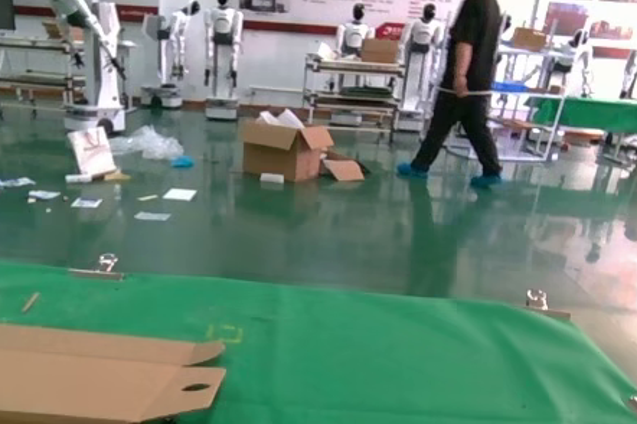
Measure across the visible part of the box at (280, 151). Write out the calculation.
Real span ≈ 58.0 cm
Edges: (244, 148), (320, 156)
Span in pixels = √((320 - 244)² + (156 - 148)²) = 76 px
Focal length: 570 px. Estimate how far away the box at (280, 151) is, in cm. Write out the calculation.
Depth = focal length × real span / span in pixels = 570 × 58.0 / 76 = 435.0 cm
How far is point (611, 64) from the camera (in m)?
5.243
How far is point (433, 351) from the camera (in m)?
0.633
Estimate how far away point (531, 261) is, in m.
3.154
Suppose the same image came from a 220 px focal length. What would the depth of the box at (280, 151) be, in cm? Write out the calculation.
Depth = focal length × real span / span in pixels = 220 × 58.0 / 76 = 167.9 cm
